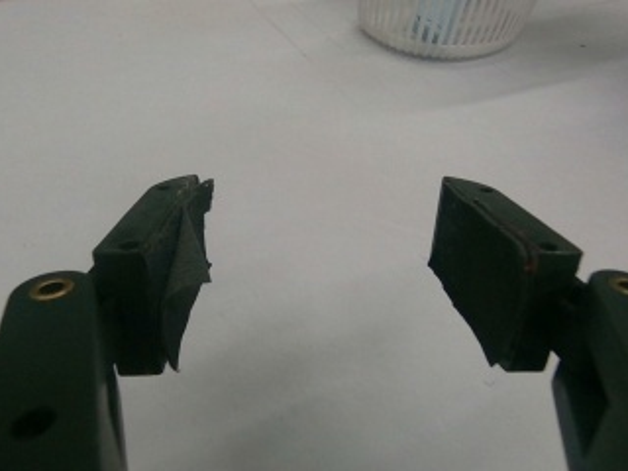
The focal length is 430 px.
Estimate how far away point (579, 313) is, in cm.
7.4
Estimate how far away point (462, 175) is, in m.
0.214
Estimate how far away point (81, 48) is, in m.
0.276
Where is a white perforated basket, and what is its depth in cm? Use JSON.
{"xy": [432, 28], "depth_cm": 27.7}
